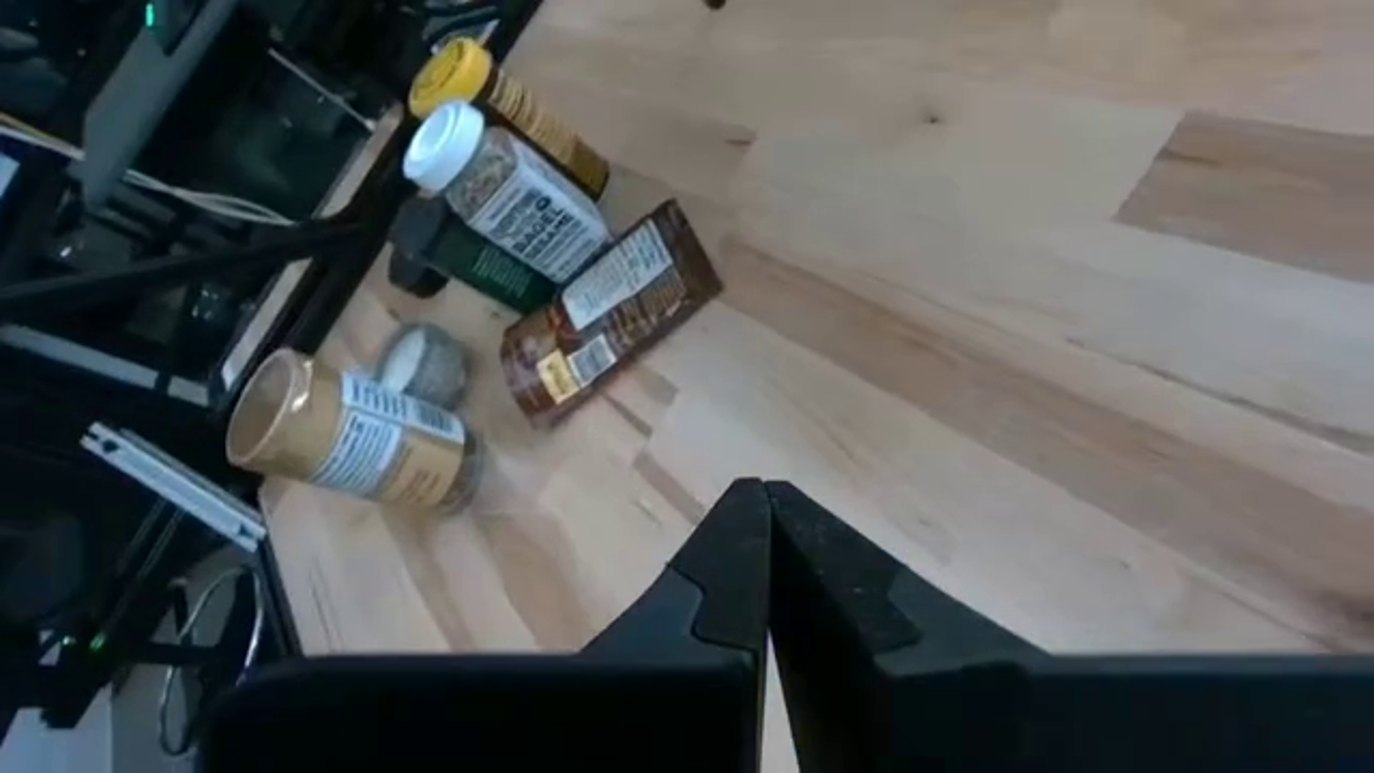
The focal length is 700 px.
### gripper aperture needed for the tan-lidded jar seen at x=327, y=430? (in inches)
The tan-lidded jar seen at x=327, y=430 has a width of 2.1 in.

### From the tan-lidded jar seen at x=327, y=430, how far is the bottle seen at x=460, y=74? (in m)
The segment joining the tan-lidded jar seen at x=327, y=430 and the bottle seen at x=460, y=74 has a length of 0.185 m.

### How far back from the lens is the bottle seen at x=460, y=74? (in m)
The depth of the bottle seen at x=460, y=74 is 0.343 m.

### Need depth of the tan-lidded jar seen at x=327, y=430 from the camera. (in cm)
Seen from the camera, the tan-lidded jar seen at x=327, y=430 lies at a depth of 31.9 cm.

